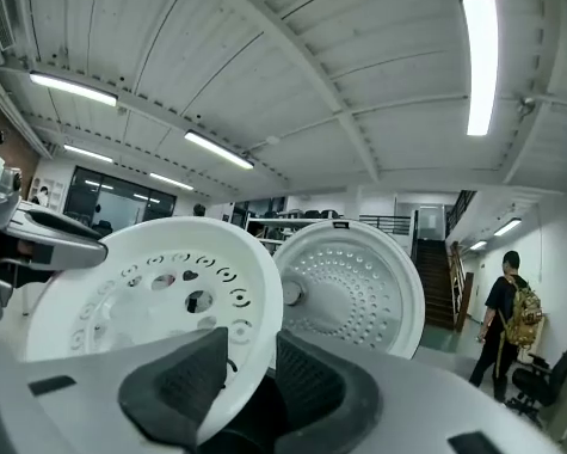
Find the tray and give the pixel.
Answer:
(159, 292)

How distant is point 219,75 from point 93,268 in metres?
2.227

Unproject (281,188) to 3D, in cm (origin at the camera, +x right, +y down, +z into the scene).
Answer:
(-4.6, -88.9, 411.3)

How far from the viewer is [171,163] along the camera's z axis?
145.28 inches

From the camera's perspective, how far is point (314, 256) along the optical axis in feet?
0.994

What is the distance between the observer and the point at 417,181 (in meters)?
2.545

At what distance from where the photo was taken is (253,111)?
207.8cm

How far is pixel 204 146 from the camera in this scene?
2293 mm

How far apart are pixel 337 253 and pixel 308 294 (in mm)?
81

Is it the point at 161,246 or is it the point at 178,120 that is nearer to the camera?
the point at 161,246

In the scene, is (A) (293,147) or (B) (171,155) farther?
(B) (171,155)

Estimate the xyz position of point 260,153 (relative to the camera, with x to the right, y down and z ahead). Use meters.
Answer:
(-0.372, -1.293, 3.052)

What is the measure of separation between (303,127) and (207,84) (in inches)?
50.17

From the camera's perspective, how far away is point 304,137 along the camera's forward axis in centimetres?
249.4

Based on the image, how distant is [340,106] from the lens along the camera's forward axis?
1632mm

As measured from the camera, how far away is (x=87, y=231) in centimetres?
13.4

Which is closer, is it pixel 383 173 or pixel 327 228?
pixel 327 228

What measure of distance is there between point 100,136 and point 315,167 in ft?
14.645
